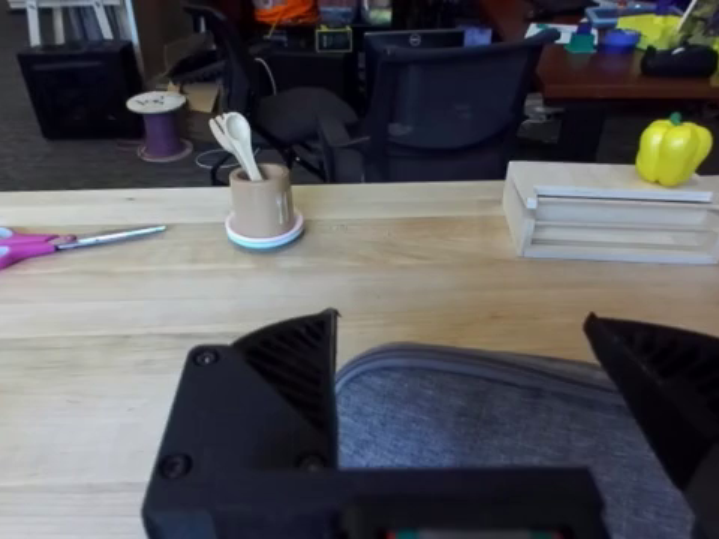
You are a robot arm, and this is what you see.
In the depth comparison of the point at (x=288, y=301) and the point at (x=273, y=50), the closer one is the point at (x=288, y=301).
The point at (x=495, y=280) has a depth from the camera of 46 centimeters.
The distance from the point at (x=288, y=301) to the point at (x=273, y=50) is 244 centimeters.
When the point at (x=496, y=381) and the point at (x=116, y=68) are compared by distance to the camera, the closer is the point at (x=496, y=381).
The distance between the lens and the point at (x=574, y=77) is 144 centimeters.
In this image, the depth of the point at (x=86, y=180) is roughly 244 centimeters.
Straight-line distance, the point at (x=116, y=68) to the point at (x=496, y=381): 305 centimeters.
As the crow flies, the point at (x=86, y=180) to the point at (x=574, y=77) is 206 centimeters.
